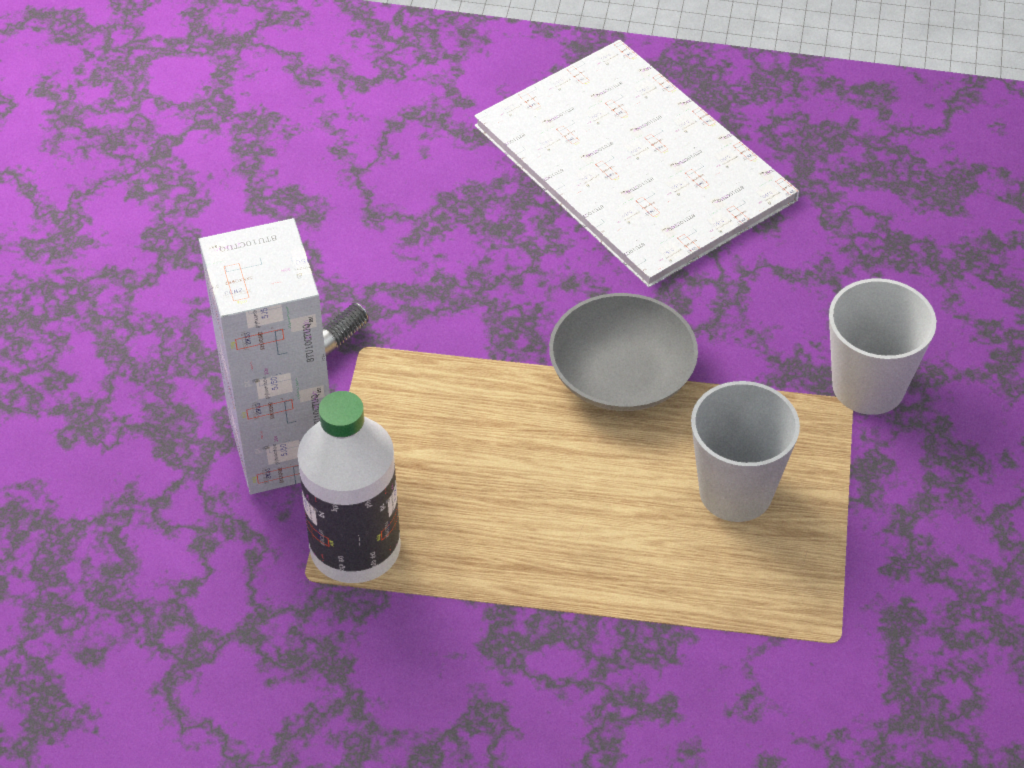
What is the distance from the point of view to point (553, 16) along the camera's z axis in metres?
2.932

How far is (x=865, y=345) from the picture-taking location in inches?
64.21

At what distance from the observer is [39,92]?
1.841m

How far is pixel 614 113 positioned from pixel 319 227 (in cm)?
27.7

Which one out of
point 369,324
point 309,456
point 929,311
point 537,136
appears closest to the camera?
point 309,456

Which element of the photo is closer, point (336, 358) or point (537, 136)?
point (336, 358)

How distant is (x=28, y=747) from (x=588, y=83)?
76.0 cm

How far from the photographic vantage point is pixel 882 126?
1813 mm

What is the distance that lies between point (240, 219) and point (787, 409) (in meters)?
0.508

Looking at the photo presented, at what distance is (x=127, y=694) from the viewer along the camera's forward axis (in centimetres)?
145.5

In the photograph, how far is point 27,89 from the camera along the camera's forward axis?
1.844 meters

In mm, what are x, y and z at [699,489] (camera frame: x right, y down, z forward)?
(139, 78, 1553)

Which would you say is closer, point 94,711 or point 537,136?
point 94,711

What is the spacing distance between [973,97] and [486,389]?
538 millimetres

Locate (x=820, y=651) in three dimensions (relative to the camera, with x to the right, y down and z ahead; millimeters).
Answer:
(217, 188, 1477)

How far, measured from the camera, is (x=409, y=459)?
1.583 meters

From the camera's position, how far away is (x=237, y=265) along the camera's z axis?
1435 millimetres
